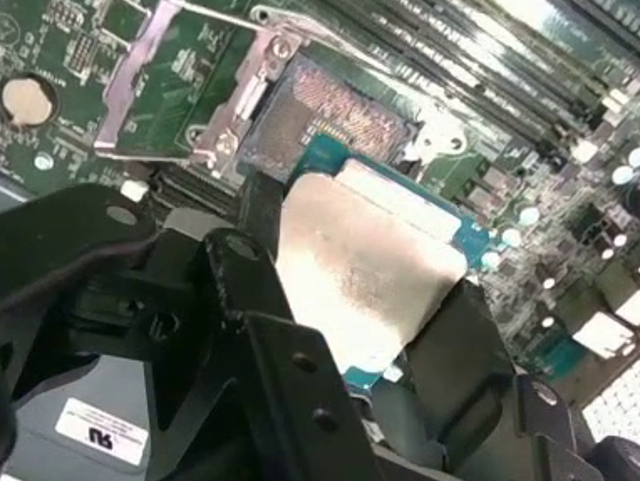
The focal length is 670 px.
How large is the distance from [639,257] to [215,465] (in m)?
0.27

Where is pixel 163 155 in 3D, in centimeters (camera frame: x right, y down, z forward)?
(-6.7, -3.6, 28.8)

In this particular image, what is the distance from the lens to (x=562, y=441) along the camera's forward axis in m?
0.10

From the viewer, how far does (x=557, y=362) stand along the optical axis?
1.074ft

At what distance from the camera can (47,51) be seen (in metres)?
0.27

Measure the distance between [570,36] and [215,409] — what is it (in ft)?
0.76

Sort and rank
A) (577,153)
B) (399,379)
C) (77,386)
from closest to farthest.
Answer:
1. (77,386)
2. (577,153)
3. (399,379)

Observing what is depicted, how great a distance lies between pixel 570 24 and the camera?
0.855 feet

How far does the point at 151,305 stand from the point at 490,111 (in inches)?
8.26

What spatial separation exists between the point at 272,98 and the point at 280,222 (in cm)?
15.4

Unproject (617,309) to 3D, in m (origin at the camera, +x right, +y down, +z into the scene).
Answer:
(0.130, 0.030, 0.289)

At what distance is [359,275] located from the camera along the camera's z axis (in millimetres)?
144

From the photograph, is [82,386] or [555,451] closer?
[555,451]

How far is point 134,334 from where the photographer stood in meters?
0.10

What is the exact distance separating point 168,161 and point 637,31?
196 mm

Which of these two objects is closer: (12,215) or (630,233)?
(12,215)

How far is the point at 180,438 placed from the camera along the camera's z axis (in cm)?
9.5

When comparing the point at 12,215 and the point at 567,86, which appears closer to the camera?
the point at 12,215

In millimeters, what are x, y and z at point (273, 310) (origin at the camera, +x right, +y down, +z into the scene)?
(-7, 10, 97)

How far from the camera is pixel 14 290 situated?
7.8 cm

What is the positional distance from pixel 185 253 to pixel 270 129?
0.571 ft

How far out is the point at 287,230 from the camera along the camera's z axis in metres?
0.14

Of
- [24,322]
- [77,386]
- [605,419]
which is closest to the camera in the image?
[24,322]
